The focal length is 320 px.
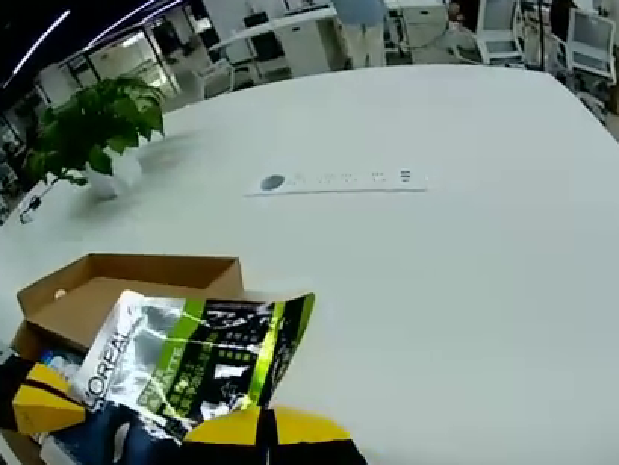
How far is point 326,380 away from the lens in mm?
265

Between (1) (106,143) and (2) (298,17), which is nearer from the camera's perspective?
(1) (106,143)

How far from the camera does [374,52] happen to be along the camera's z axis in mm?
2365

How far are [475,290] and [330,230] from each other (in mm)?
191

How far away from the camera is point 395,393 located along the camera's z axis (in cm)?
24.2

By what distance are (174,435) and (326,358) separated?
0.583 ft

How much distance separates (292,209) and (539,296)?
338mm

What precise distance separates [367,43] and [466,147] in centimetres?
235.9

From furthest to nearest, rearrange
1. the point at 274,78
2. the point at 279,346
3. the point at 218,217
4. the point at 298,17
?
the point at 274,78, the point at 298,17, the point at 218,217, the point at 279,346

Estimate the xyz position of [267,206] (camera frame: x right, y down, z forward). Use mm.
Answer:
(-63, -39, 474)

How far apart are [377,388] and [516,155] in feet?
1.379

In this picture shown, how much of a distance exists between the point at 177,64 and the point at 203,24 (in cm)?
91.1

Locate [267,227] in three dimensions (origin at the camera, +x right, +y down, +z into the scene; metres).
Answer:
(-0.058, -0.007, 0.438)

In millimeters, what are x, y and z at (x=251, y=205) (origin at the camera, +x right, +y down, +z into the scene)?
(-88, -43, 489)

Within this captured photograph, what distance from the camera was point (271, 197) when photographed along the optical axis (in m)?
0.488

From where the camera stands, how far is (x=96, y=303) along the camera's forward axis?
0.340m

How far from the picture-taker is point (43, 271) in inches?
21.94

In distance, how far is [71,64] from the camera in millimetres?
4380

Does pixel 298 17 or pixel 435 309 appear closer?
pixel 435 309

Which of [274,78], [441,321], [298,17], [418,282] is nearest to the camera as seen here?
[441,321]

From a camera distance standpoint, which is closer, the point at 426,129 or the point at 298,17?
the point at 426,129

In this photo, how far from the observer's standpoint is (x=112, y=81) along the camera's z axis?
0.571 m

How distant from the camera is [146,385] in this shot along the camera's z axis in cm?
14.5
